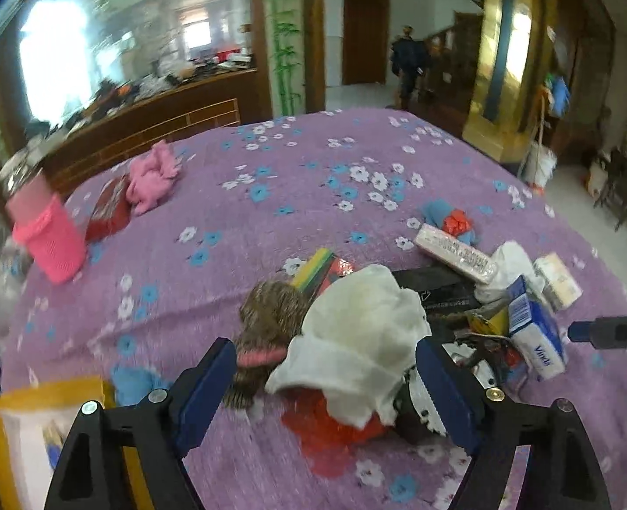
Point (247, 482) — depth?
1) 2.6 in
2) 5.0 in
2) 5.0 in
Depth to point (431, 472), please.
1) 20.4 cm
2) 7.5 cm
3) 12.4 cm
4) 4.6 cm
3) 12.4 cm
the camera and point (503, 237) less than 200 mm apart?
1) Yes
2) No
2) No
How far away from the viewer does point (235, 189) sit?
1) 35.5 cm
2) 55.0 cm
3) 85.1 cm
1) 35.5 cm
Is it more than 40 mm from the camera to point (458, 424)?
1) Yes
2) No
1) Yes
